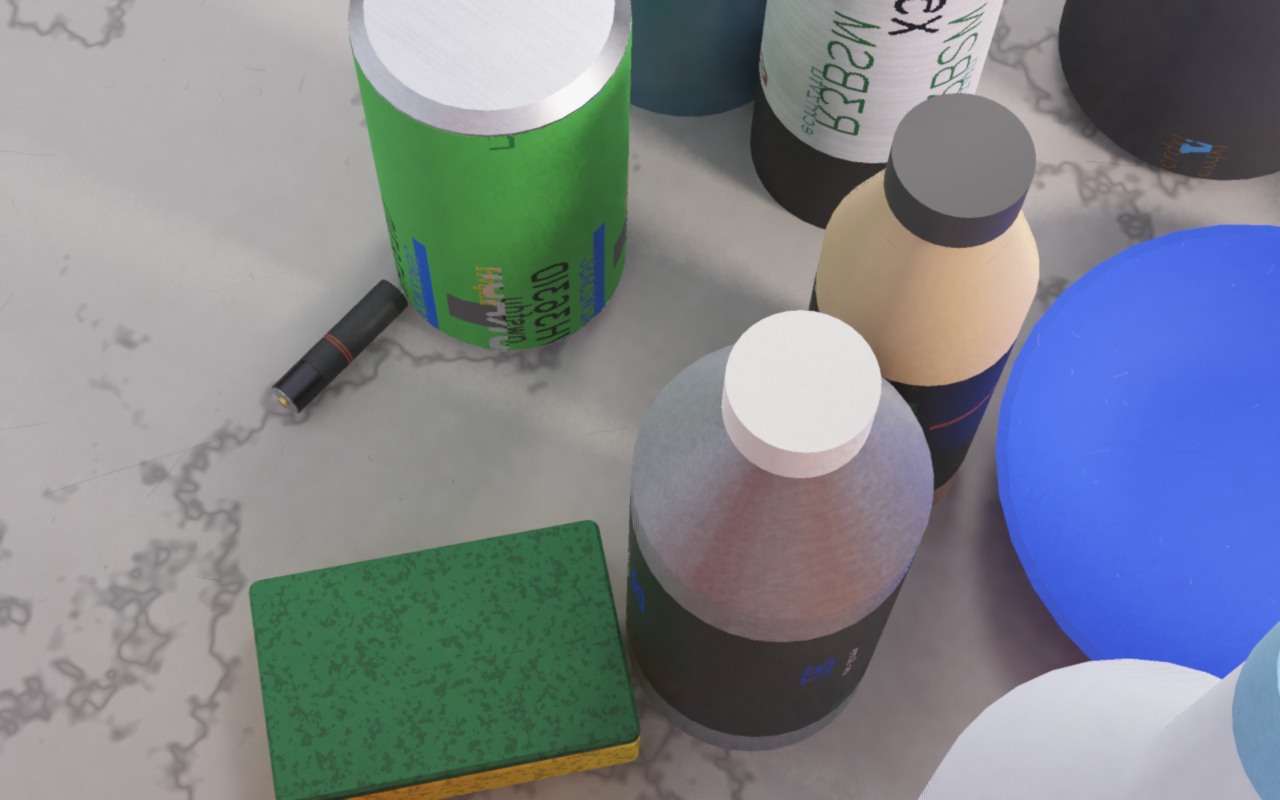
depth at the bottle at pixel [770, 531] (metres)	0.403
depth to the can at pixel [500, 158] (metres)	0.463
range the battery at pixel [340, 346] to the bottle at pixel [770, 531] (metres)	0.188
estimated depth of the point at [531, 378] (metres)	0.559
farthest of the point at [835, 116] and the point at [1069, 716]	point at [835, 116]
